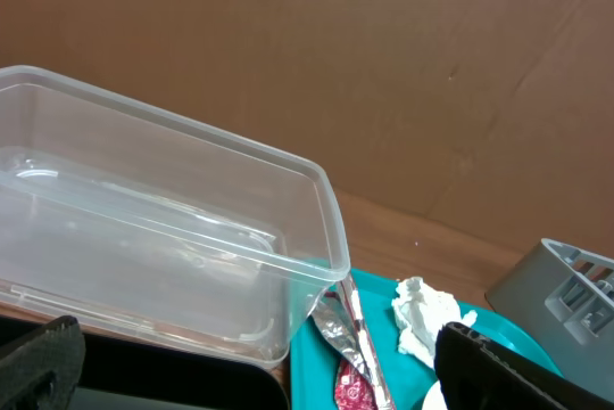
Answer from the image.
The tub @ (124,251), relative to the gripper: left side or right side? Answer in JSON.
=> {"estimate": "left"}
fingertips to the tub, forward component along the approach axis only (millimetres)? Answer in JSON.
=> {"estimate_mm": 140}
